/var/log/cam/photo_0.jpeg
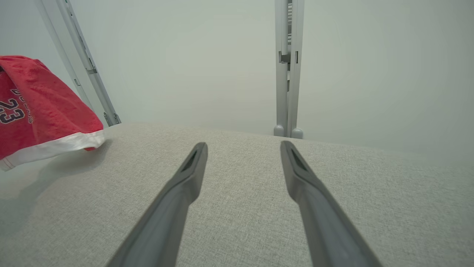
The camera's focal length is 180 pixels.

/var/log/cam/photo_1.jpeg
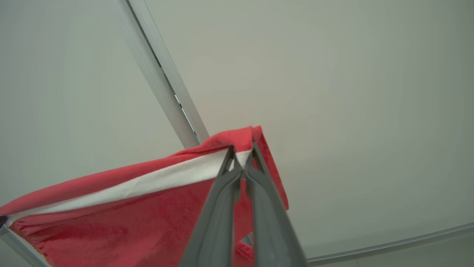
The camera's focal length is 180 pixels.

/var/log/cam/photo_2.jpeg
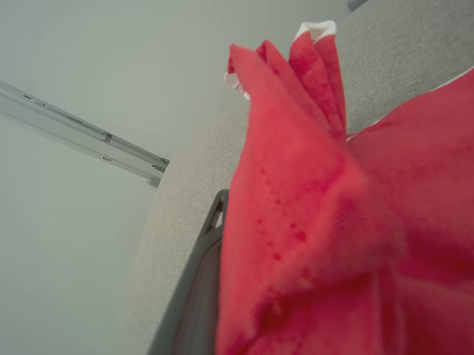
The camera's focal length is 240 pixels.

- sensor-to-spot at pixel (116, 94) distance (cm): 86.6
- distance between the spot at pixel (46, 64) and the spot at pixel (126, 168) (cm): 50.2
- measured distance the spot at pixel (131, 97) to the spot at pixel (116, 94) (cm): 5.3
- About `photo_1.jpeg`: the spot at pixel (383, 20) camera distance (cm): 33.0
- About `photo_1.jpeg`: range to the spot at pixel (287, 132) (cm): 42.7
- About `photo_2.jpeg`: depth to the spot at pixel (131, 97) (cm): 87.4
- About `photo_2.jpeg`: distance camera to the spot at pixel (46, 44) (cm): 70.5
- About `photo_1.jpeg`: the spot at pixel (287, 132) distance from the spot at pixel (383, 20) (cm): 28.0
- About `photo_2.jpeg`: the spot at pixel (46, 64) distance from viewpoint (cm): 78.1
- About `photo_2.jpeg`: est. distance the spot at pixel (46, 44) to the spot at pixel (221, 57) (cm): 56.2
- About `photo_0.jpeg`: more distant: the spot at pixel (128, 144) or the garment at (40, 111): spot at pixel (128, 144)
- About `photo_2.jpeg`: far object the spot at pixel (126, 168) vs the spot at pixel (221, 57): spot at pixel (126, 168)
